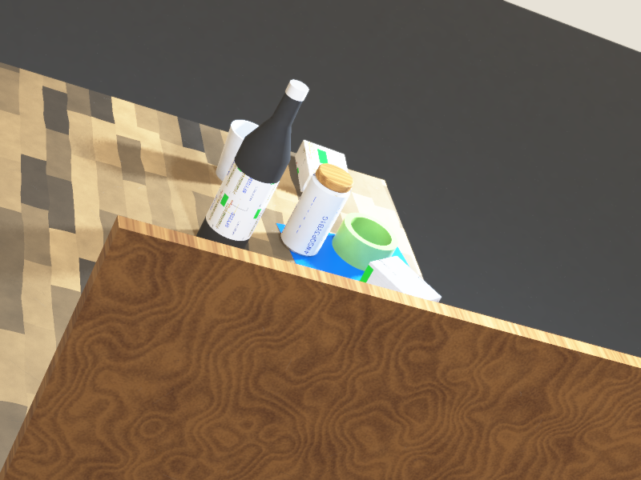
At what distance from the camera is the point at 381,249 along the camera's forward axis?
2.293 m

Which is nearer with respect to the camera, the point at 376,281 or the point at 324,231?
the point at 376,281

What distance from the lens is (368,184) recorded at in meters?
2.577

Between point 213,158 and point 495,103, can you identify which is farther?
point 495,103

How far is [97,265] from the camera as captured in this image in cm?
130.8

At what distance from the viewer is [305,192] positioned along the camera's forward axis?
2220 millimetres

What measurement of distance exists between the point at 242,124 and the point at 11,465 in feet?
3.400

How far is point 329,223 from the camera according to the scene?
2231 mm

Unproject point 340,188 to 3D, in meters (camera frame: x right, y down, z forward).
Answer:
(0.031, -0.081, 2.192)

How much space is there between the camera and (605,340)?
4611mm

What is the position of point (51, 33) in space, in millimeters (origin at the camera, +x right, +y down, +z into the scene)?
(-890, -685, 4633)

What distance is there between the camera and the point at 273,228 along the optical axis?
229.3 centimetres

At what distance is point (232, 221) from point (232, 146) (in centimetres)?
23.5

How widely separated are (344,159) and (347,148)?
2.404 metres

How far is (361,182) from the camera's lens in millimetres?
2571

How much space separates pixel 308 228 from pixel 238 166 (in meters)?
0.202

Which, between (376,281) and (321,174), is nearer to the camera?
(376,281)
